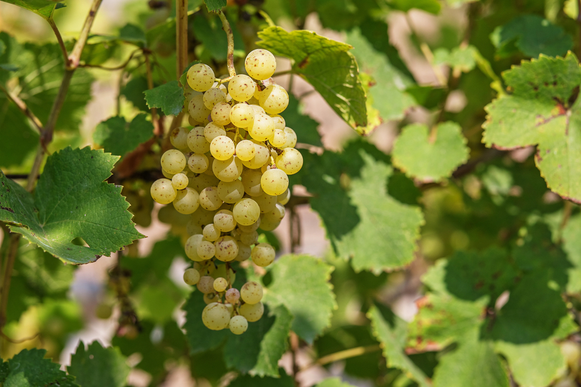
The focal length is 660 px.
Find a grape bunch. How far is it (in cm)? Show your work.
Pixel: (230, 181)
Edge pixels: (221, 328), (248, 54)
Apparent size = sqrt((248 - 221)^2 + (328 - 54)^2) = 275 px
Real size: about 14.0 cm
Distance = focal length * real size / apparent size = 660 * 14.0 / 275 = 33.6 cm
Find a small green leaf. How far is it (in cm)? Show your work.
Pixel: (320, 71)
Edge pixels: (270, 26), (366, 112)
Apparent size = sqrt((366 - 270)^2 + (112 - 26)^2) = 129 px
Real size: about 7.3 cm
Distance = focal length * real size / apparent size = 660 * 7.3 / 129 = 37.3 cm
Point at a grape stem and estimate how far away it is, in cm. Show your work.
Pixel: (229, 43)
Edge pixels: (223, 12), (233, 76)
Apparent size = sqrt((233 - 223)^2 + (76 - 12)^2) = 65 px
Real size: about 3.2 cm
Distance = focal length * real size / apparent size = 660 * 3.2 / 65 = 32.5 cm
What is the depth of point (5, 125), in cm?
46.9
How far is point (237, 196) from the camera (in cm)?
33.2
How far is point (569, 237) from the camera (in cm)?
52.4
